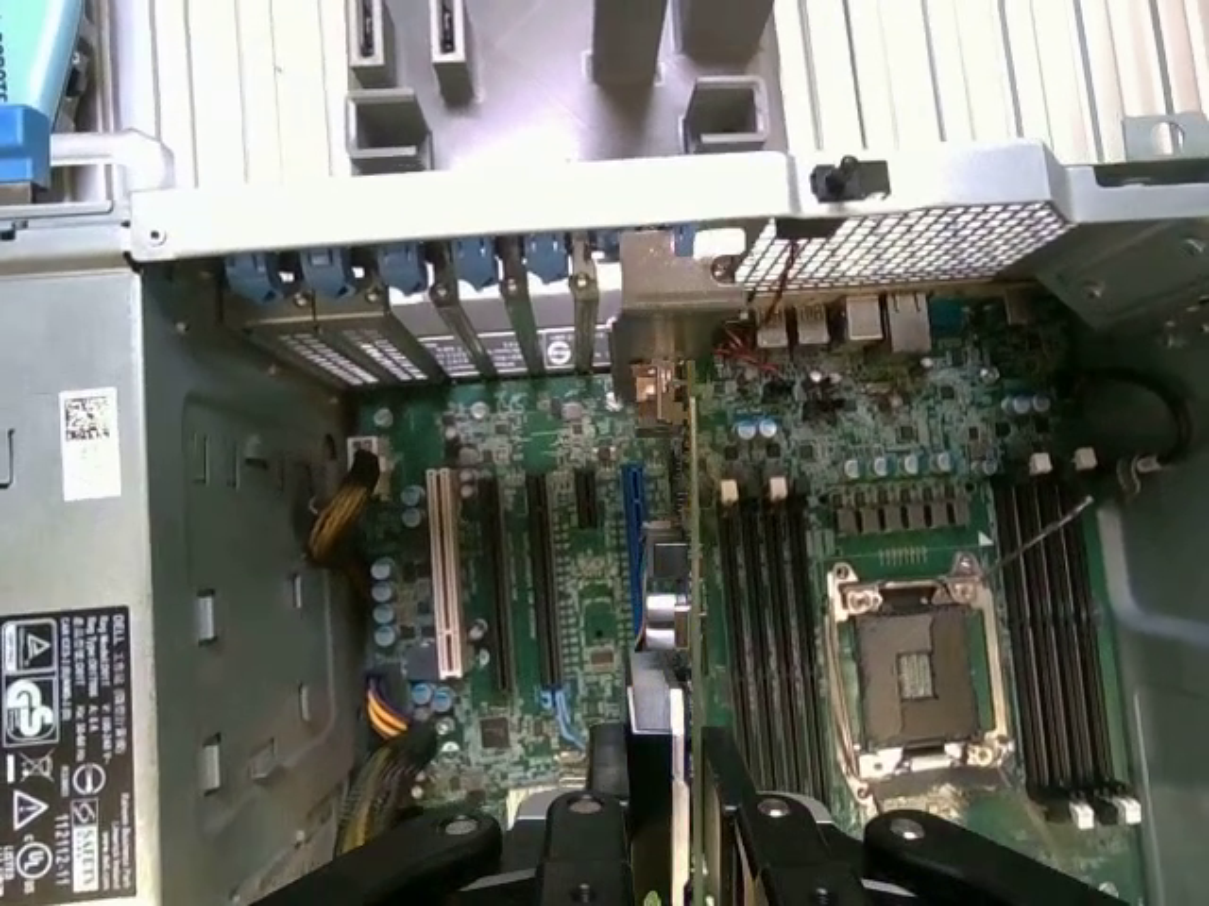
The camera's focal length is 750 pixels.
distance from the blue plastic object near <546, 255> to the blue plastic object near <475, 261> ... 20 millimeters
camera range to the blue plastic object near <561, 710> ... 311 millimeters
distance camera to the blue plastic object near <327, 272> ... 204 millimeters
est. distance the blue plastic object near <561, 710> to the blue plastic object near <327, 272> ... 199 millimeters
